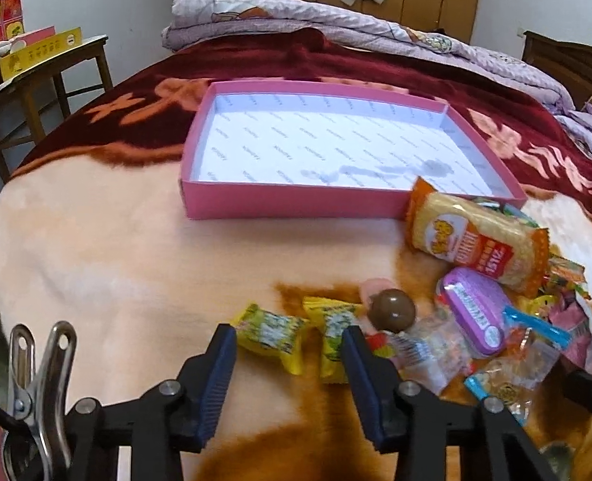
Can you tell how much farther the camera is from the spot at <293, 101> than from the spot at <86, 388> in cm? Roughly is fine.
=> 18 centimetres
Is it the spot at <378, 55> or the spot at <326, 288> that's farther from the camera?
=> the spot at <378, 55>
Which object lies further away from the lens, the spot at <62, 99> or the spot at <336, 307>?
=> the spot at <62, 99>
Would you say the spot at <155, 27> sits under 300 centimetres away from the camera?
=> yes
What's the as-the-crow-flies distance from the spot at <326, 288> to the spot at <378, 55> in cm? Roughly is fine.
=> 81 centimetres
